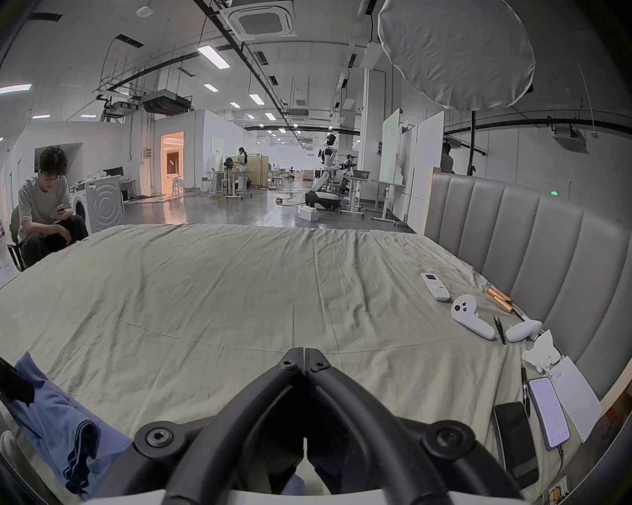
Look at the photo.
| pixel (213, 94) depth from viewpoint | 536.8 cm |
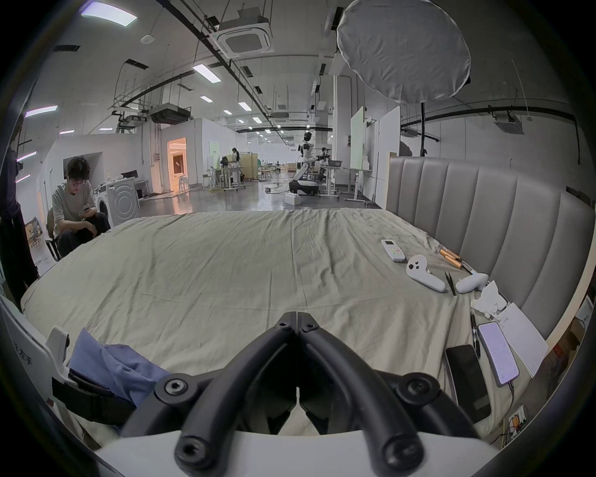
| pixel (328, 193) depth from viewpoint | 415.3 cm |
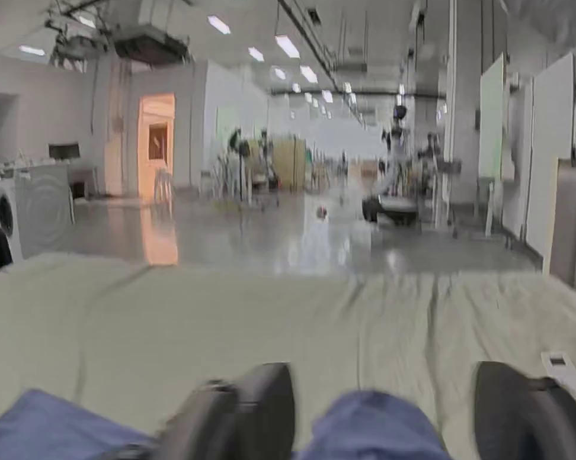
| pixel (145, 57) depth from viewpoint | 639.7 cm |
